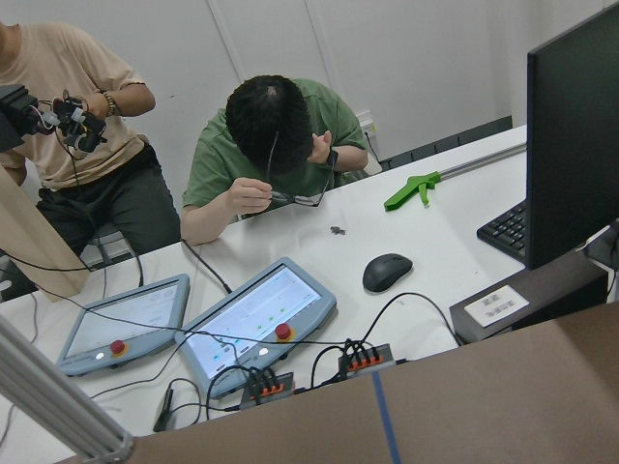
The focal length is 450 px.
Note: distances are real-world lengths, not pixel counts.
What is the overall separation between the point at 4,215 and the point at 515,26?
2013 mm

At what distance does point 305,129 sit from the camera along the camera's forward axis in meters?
1.033

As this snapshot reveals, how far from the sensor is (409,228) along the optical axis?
99.9 centimetres

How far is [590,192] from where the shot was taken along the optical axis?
588 mm

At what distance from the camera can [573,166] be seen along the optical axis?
543 mm

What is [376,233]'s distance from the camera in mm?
1024

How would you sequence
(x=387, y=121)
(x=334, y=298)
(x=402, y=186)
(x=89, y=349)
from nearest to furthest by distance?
(x=334, y=298) < (x=89, y=349) < (x=402, y=186) < (x=387, y=121)

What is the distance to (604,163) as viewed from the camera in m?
0.570

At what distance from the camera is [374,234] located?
1024mm

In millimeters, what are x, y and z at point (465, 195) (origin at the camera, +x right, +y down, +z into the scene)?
(356, -80, 1026)

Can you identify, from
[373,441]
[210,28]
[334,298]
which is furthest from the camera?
[210,28]

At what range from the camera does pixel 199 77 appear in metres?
2.211

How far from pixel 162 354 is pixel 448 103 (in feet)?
6.755

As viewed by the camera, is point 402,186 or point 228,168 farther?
point 228,168

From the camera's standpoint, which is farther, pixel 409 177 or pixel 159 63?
pixel 159 63

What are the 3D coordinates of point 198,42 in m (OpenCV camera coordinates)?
(-0.530, -0.895, 2.120)

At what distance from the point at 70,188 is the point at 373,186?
1.051 metres

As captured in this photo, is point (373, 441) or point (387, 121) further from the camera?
point (387, 121)

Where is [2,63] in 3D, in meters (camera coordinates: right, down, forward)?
(-0.950, -0.516, 1.370)

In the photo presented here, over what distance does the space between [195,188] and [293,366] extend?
61.7cm

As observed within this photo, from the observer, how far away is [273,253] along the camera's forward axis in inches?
43.09

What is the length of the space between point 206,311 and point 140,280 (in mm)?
318

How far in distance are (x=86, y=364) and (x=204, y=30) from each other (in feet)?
5.497
